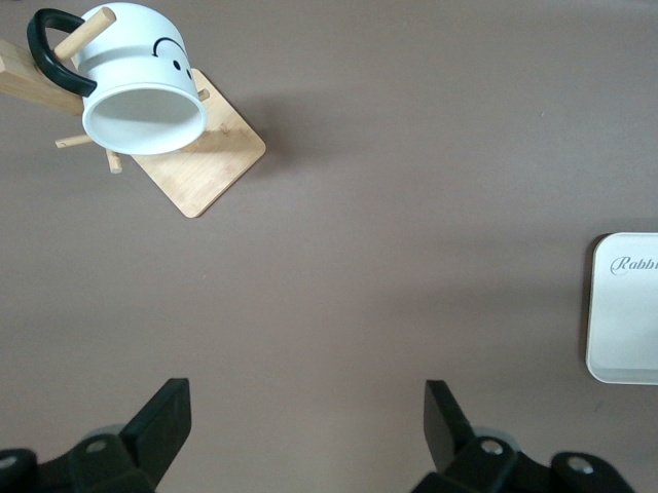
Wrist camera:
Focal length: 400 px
Query: how far left or right do the fingers have to go to be in line with the black handle seen at [48, 17]
Result: 19.6 cm left
Query: What's the approach-axis offset to the mug seen at [145, 110] from the fingertips?
Result: 19.9 cm
Query: Aligning with the mug seen at [145, 110]. Lateral correction? Vertical correction?
Result: 15.4 cm left, 16.9 cm up
Query: I'd like the distance from the camera to the black handle seen at [48, 17].
Result: 28.8 cm
